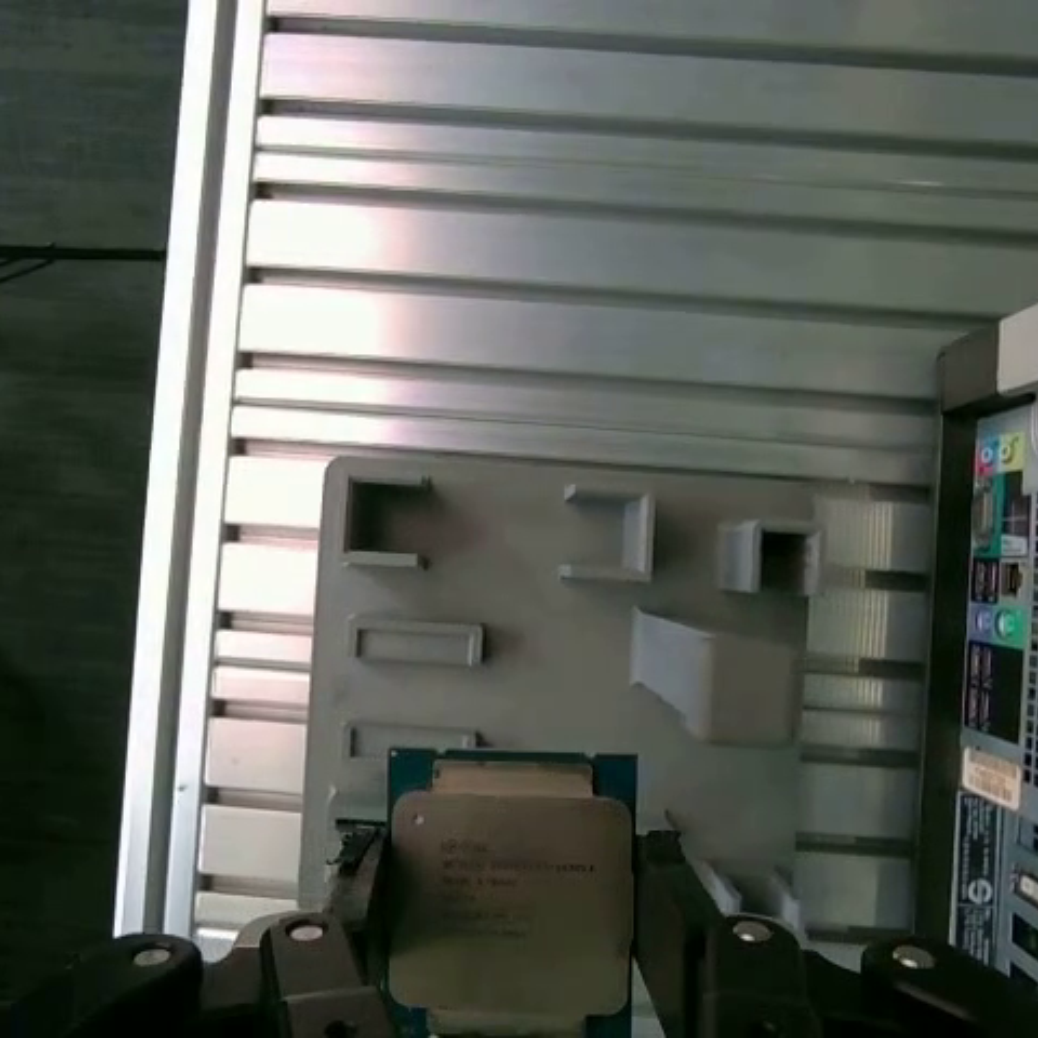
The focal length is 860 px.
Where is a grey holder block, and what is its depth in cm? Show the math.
Location: (732, 686)
Opposite edges: (699, 738), (724, 635)
Span in pixels = √((724 − 699)² + (738 − 635)²) = 106 px
Real span ≈ 3.0 cm
Depth = focal length × real span ÷ span in pixels = 860 × 3.0 ÷ 106 = 24.3 cm
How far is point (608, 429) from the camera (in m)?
0.390
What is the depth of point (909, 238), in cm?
38.8
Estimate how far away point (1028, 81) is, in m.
0.389
